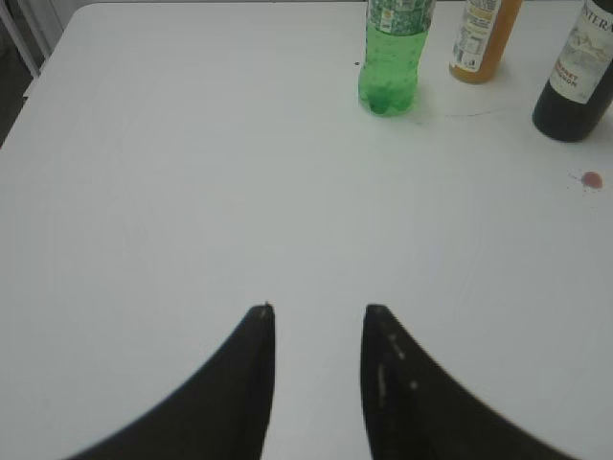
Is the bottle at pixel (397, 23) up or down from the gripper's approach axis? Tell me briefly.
You'd move up.
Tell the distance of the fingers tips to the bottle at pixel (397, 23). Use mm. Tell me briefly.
The gap is 331 mm.
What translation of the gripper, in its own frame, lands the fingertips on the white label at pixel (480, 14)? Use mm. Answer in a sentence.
Move the gripper 154 mm right, 94 mm up and 378 mm forward.
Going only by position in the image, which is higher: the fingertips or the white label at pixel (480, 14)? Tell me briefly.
In the image, the white label at pixel (480, 14) appears higher than the fingertips.
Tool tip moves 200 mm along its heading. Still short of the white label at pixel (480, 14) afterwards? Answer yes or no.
Yes
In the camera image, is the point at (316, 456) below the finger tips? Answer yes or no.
Yes.
